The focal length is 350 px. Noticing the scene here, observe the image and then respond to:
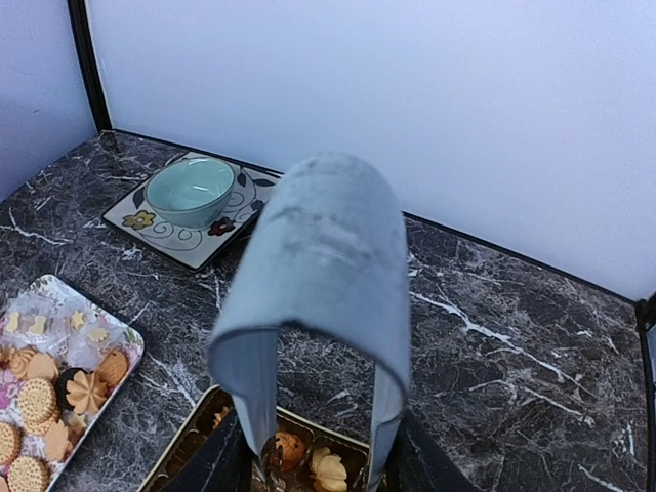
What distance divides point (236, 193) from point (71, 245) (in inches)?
10.38

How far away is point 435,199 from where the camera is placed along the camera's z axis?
19.25 inches

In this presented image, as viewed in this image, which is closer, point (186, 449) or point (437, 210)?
point (186, 449)

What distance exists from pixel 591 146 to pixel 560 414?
0.32 m

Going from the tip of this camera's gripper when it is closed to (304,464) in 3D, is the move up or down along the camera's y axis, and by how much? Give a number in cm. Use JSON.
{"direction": "down", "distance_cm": 10.8}

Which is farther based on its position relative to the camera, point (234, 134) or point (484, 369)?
point (234, 134)

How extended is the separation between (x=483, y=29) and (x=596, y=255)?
0.36 m

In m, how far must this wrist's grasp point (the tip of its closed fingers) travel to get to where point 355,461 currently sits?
0.17

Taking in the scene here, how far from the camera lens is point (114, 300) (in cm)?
36.8

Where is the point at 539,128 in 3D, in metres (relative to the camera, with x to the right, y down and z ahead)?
(0.271, -0.145, 0.355)

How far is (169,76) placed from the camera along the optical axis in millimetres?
558

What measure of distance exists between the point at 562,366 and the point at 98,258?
0.60m

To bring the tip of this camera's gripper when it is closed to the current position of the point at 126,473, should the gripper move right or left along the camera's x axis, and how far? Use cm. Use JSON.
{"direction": "left", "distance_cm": 17.1}

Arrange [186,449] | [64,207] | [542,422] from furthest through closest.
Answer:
[64,207] > [542,422] > [186,449]

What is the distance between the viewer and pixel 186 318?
36.1 centimetres

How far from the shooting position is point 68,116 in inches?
24.64

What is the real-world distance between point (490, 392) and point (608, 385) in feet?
0.58

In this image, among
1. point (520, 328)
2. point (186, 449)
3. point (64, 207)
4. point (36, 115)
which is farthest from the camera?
point (36, 115)

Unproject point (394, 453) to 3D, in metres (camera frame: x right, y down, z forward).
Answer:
(0.020, 0.054, 0.079)

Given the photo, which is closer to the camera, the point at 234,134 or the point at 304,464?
the point at 304,464

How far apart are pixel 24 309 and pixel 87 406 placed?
0.18m

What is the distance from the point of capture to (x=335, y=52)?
0.41 m

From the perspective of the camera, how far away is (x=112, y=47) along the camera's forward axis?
1.857 feet

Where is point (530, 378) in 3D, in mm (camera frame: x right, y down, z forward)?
(232, 144, 318)

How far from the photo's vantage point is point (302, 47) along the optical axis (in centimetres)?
42.9

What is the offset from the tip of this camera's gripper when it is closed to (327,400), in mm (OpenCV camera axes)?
(8, 90, 212)

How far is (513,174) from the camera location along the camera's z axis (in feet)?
1.34
